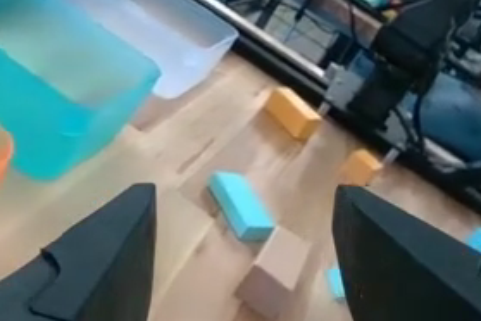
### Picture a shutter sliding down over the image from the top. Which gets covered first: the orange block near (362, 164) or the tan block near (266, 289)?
the orange block

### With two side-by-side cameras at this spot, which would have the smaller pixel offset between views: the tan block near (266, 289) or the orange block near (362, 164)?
the orange block

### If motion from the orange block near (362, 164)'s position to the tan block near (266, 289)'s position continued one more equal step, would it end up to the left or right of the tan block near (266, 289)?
left

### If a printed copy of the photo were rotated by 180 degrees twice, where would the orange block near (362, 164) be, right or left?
right

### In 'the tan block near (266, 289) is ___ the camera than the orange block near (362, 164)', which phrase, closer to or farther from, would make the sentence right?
closer to

